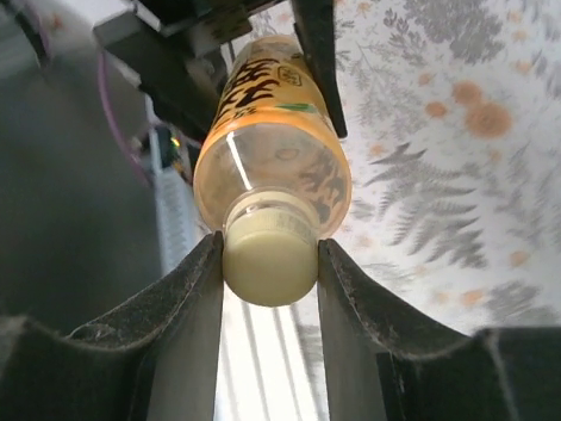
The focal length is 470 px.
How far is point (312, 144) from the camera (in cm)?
16.9
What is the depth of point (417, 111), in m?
0.533
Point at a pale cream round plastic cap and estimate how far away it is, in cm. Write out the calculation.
Pixel: (270, 241)
Endpoints: (270, 192), (270, 305)
Span in pixels = 305 - 192 = 113 px
True span ≈ 3.6 cm
Distance = focal length * true span / span in pixels = 470 * 3.6 / 113 = 15.0 cm
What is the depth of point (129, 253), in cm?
55.6
